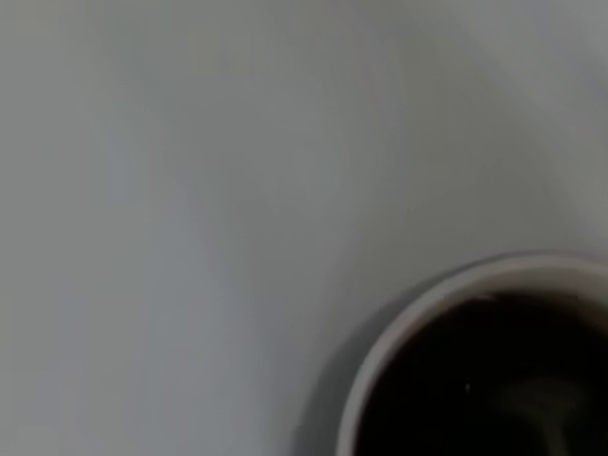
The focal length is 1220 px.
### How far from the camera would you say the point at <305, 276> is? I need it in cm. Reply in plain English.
The z-distance from the camera to the point at <305, 276> is 30.7 centimetres.

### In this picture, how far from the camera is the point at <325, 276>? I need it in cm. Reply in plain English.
The point at <325, 276> appears at a camera distance of 30.7 centimetres.

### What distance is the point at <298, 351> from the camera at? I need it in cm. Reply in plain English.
The point at <298, 351> sits 30.2 centimetres from the camera.

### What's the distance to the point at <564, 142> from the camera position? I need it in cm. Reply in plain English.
The camera sees the point at <564, 142> at a depth of 31.6 centimetres.

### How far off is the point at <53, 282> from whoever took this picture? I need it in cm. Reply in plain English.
The depth at the point at <53, 282> is 30.5 centimetres.

